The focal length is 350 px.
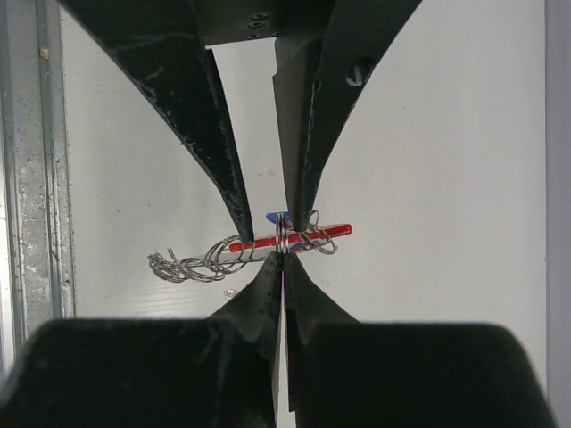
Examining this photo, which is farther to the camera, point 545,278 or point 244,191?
point 545,278

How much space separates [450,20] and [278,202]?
377mm

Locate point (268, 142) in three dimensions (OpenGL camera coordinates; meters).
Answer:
(-0.021, 0.085, -0.396)

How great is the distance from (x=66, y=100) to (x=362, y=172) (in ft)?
1.089

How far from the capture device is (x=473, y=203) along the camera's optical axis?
20.63 inches

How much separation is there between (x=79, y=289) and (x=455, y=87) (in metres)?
0.545

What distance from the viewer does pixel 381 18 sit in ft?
0.241

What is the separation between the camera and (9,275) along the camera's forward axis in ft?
1.013

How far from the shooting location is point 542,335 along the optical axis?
1.953 feet

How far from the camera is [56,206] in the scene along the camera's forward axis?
321 millimetres

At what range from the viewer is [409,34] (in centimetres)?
47.1

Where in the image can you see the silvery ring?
[282, 234]

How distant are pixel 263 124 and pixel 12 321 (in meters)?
0.310

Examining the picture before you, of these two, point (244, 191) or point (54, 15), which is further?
point (54, 15)

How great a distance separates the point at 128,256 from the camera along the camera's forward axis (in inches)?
13.51

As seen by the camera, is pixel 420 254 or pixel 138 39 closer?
pixel 138 39

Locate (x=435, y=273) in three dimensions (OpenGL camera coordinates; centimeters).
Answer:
(21.4, -8.2, -49.7)

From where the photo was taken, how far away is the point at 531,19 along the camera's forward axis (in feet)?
1.863
